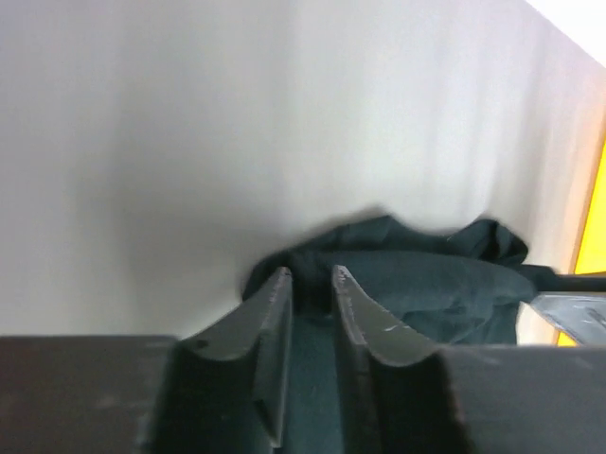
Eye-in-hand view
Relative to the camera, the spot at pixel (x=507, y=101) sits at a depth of 25.7 cm.
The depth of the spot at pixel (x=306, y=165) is 15.4 cm.
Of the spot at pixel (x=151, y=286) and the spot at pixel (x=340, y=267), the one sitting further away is the spot at pixel (x=340, y=267).
